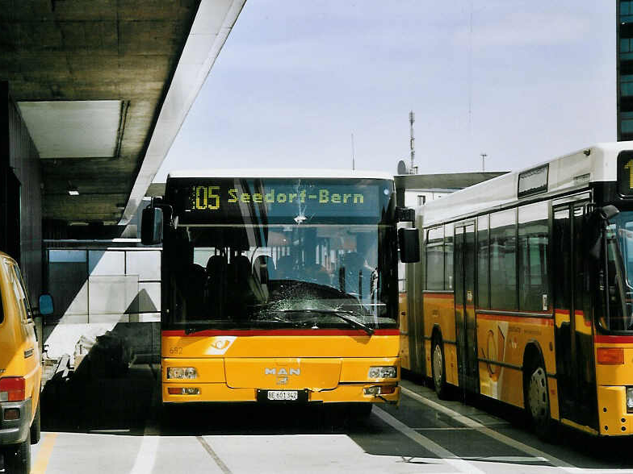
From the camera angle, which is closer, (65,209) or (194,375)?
(194,375)

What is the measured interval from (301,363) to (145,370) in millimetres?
12888

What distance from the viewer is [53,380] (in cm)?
1623

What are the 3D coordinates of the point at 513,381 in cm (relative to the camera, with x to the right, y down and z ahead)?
(217, 159, 1242)

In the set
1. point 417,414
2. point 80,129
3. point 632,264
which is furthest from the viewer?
point 80,129

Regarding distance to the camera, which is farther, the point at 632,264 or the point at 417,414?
the point at 417,414

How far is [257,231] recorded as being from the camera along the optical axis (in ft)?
40.4

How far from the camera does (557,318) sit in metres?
10.9

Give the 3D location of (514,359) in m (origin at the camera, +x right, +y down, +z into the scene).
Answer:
(2.16, 1.34, 12.33)

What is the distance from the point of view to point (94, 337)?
25.1 m

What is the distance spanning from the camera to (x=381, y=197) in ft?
41.3

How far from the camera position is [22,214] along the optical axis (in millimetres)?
20544

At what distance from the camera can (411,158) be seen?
58.1 meters

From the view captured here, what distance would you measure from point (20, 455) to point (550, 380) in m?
5.17

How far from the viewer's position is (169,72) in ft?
54.1

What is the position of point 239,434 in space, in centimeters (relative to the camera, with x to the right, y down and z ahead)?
(-85, 217, 1237)

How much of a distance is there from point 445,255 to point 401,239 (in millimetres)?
3326

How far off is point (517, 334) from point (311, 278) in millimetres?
2312

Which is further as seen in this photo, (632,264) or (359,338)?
(359,338)

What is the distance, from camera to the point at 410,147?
5581 cm

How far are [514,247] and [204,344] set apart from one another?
11.6 feet

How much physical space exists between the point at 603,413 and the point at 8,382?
16.3ft

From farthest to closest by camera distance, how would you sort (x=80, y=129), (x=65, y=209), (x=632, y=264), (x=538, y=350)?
1. (x=65, y=209)
2. (x=80, y=129)
3. (x=538, y=350)
4. (x=632, y=264)
